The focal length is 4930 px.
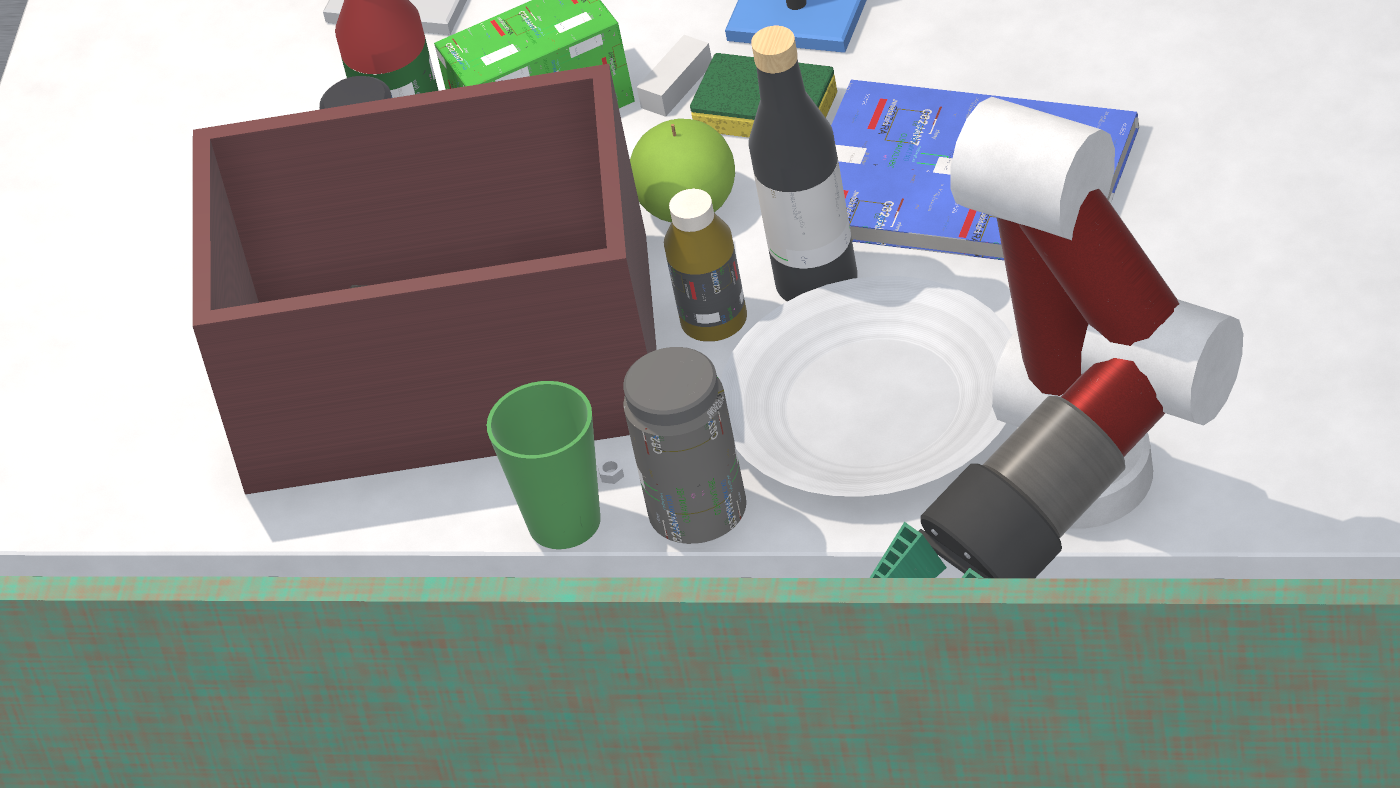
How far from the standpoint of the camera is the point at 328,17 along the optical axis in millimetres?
3818

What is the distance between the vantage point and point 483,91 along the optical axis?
11.433ft

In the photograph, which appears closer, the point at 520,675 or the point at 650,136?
the point at 520,675

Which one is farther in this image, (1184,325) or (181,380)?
(181,380)

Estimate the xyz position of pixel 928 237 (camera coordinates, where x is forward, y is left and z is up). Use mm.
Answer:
(3543, -164, 112)

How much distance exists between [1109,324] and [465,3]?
83.0cm

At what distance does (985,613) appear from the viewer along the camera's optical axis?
2.967 m

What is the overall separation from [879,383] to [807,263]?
0.344 feet

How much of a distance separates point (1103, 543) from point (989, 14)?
55.1 centimetres

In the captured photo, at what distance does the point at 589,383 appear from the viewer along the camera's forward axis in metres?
3.428

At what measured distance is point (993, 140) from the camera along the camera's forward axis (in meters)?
3.129

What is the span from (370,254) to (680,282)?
0.247m

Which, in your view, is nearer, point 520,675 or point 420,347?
point 520,675

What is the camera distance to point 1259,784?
10.007ft

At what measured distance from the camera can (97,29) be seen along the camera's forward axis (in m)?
3.860

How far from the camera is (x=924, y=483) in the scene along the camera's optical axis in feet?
11.032

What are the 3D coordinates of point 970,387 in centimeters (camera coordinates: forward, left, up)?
(344.0, -18.9, 0.5)
